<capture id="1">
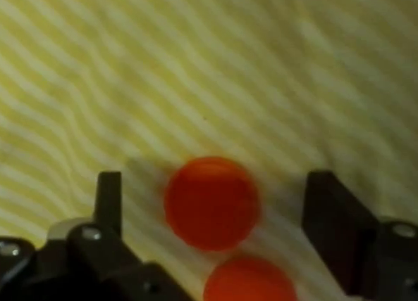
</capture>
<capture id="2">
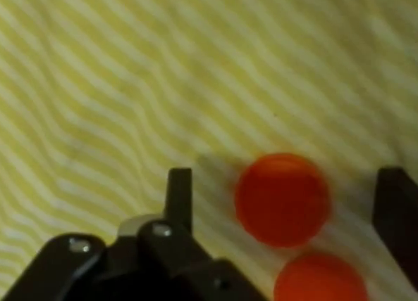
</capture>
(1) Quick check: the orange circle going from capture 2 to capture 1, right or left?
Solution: left
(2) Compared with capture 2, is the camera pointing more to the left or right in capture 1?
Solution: right
